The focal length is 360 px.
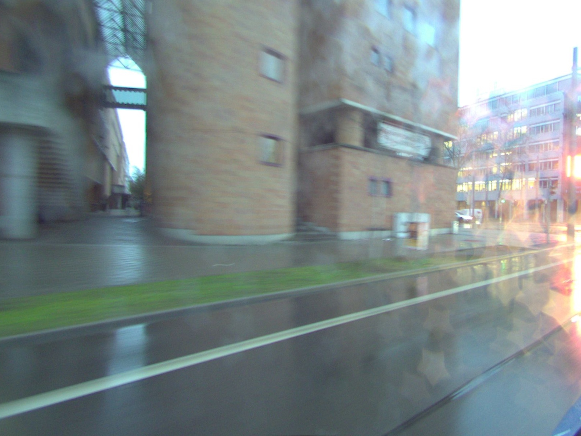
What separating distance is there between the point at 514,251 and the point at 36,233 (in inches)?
720

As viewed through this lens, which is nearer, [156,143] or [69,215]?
[156,143]

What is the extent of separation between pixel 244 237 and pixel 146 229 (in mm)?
4797

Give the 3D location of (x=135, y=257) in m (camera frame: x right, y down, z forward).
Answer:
(-4.10, 1.00, 9.79)

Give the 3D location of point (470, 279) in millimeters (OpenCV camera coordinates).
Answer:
(4385, 1438, 8616)

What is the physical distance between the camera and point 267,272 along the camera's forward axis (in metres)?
8.78

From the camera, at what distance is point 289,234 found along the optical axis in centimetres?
1567

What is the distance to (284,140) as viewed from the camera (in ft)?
49.3

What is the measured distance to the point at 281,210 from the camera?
15045mm

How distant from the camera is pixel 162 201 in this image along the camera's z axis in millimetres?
14574

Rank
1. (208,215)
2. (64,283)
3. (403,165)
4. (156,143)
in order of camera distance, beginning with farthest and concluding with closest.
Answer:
(403,165) → (156,143) → (208,215) → (64,283)

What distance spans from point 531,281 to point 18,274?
11.1 meters

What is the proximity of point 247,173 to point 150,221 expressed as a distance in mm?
7662

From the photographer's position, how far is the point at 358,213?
17992 mm

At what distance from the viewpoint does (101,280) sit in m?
7.23

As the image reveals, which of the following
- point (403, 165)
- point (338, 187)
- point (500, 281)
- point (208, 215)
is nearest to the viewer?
point (500, 281)

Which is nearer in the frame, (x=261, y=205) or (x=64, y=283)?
(x=64, y=283)

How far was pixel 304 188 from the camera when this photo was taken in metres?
19.3

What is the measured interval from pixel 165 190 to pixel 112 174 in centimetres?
6472

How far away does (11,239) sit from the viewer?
11.6 m

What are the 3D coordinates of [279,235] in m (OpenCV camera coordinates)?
(-0.44, 0.68, 14.97)

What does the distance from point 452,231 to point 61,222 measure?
22.8 metres

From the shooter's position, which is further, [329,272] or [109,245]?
[109,245]
